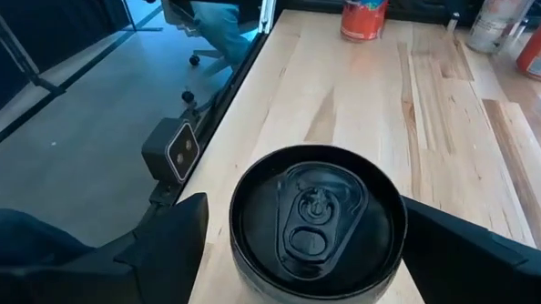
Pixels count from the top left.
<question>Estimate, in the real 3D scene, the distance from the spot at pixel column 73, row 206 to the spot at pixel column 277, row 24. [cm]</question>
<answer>Approx. 118.3 cm</answer>
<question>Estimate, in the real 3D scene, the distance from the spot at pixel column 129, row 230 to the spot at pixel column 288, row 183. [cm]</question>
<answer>Approx. 121.7 cm</answer>
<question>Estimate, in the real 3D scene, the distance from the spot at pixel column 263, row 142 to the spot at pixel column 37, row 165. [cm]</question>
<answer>Approx. 153.1 cm</answer>
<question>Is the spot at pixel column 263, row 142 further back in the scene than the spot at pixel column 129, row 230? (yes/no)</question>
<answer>No</answer>
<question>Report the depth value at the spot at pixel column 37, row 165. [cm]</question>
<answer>Approx. 140.6 cm</answer>
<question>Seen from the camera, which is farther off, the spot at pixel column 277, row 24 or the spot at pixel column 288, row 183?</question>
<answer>The spot at pixel column 277, row 24</answer>
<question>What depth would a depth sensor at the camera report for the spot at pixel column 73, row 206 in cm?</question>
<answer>Approx. 124.0 cm</answer>
